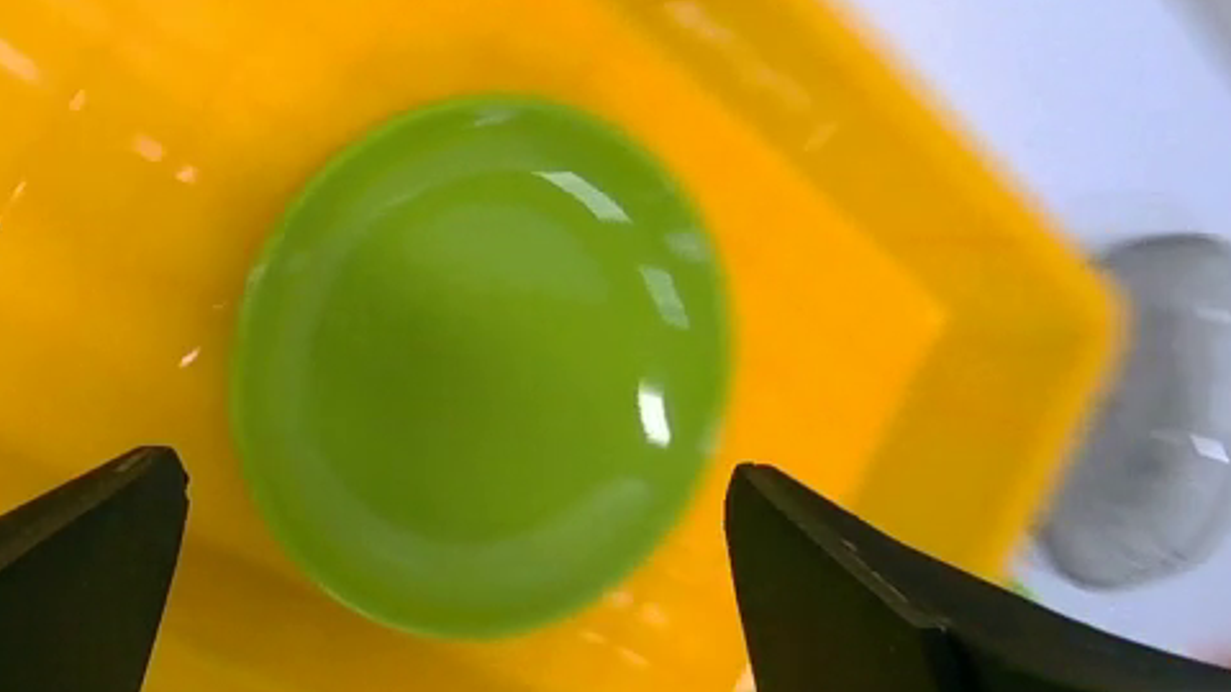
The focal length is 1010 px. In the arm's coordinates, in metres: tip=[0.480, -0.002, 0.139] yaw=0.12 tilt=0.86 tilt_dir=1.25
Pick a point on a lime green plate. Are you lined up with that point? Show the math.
Lime green plate: at (480, 354)
Where the gripper would land if lowered straight down: (265, 377)
Error right in the picture ≈ 0.061 m
Error up in the picture ≈ 0.003 m
Picture right, in the arm's axes = (cos(yaw), sin(yaw)) = (cos(0.12), sin(0.12)) = (0.993, 0.120)
Picture up, in the arm's axes = (-sin(yaw), cos(yaw)) = (-0.120, 0.993)
Move = error right · picture right + error up · picture up = 0.061 · (0.993, 0.120) + 0.003 · (-0.120, 0.993) = (0.060, 0.010) m
New position = tip + move = (0.480, -0.002) + (0.060, 0.010) = (0.540, 0.008) m
Distance to move = √(0.060² + 0.010²) = 0.061 m
Lined up (within 0.02 m)? 0.061 ≥ 0.02, so no
